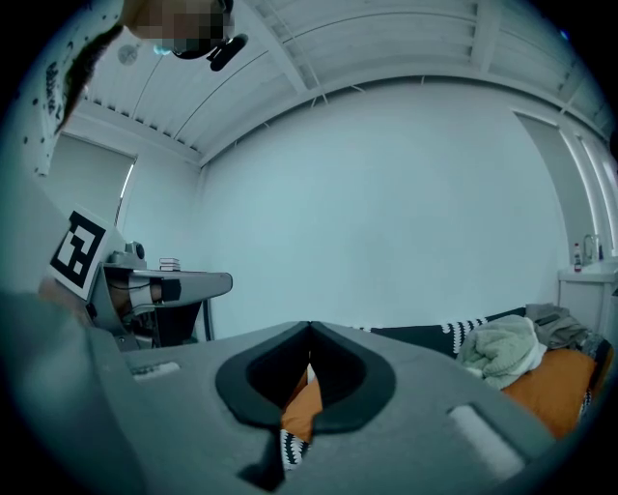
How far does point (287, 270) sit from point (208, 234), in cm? About 123.5 cm apart.
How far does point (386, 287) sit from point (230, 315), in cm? About 138.9 cm apart.
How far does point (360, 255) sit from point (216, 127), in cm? About 227.1 cm apart.
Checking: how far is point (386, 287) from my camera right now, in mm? Approximately 764 mm.
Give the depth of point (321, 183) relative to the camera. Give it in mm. Estimated at 1024 mm.
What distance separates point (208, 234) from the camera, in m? Estimated at 1.564 m.
